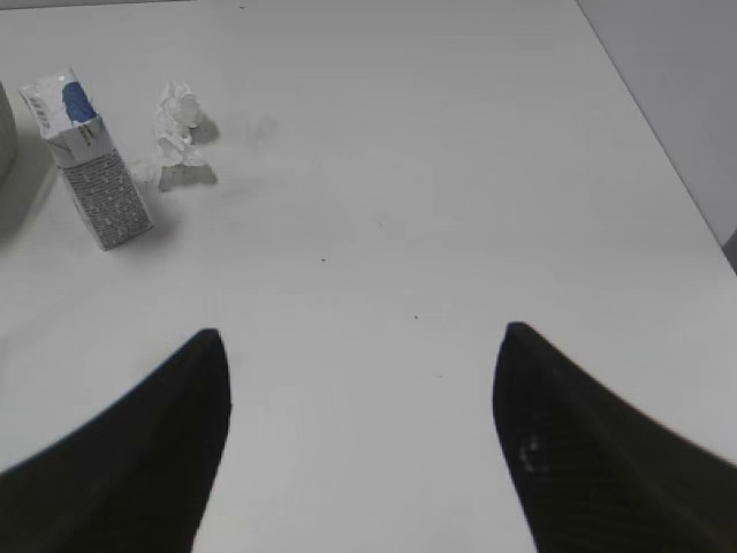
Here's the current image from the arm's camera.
the surface at <153, 491> range from camera: 0.08 m
the surface at <9, 44> camera distance: 0.58 m
the surface at <136, 434> range from camera: 0.08 m
line length the surface at <9, 44> to the surface at <136, 434>: 0.65 m
depth to the surface at <714, 54>: 0.42 m
the surface at <603, 394> compared to the surface at <114, 61>, nearer: the surface at <603, 394>
